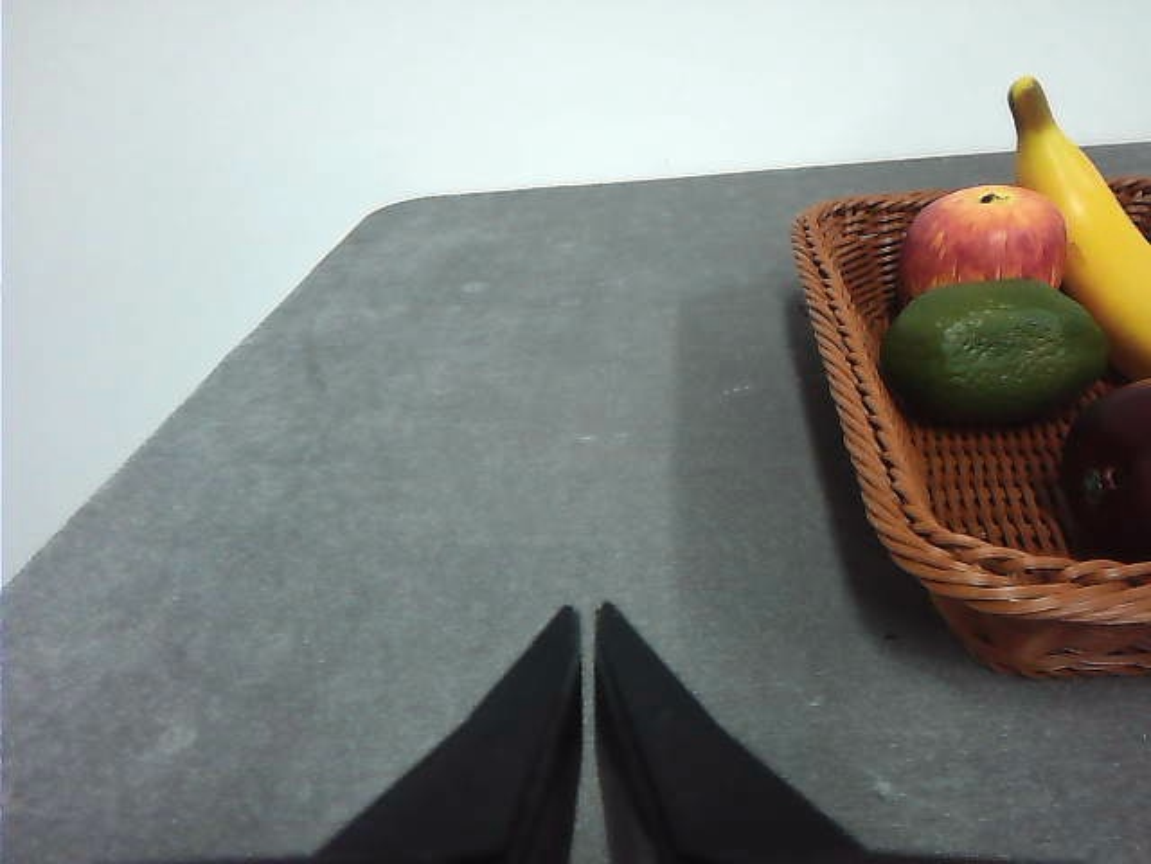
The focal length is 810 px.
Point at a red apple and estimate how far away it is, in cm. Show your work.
Position in the image: (982, 234)
Endpoints: (903, 246), (1066, 232)
Apparent span = sqrt((1066 - 903)^2 + (246 - 232)^2) = 164 px
Physical span ≈ 7.4 cm
Depth = focal length * physical span / apparent span = 810 * 7.4 / 164 = 36.5 cm
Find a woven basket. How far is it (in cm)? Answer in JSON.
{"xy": [954, 566], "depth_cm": 22.4}
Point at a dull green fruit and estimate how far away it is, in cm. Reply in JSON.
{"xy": [993, 348], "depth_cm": 32.9}
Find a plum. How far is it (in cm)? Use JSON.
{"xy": [1115, 470], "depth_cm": 26.8}
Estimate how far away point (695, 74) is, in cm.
71.4
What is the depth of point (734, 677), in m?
0.276
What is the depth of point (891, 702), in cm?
26.0
